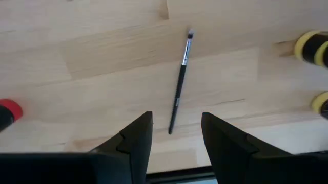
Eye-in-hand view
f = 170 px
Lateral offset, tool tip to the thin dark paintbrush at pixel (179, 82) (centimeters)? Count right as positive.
1.0

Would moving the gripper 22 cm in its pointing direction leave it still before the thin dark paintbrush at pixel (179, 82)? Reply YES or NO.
NO

